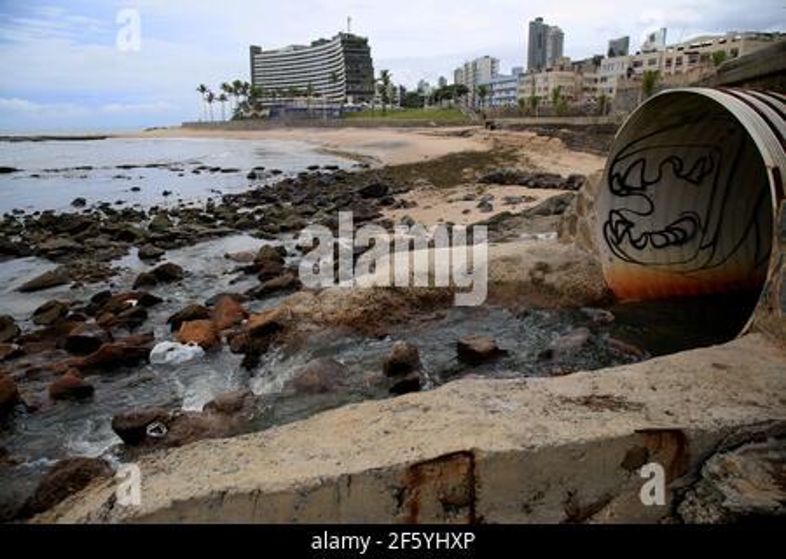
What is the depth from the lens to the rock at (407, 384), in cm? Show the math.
Edges: (388, 389), (421, 383)
True size across the view ≈ 38.0 cm
Size in pixels = sqrt((421 - 388)^2 + (389 - 383)^2) = 34 px
Focal length ≈ 590 px
Distance from the camera = focal length * true size / size in pixels = 590 * 38.0 / 34 = 659.4 cm
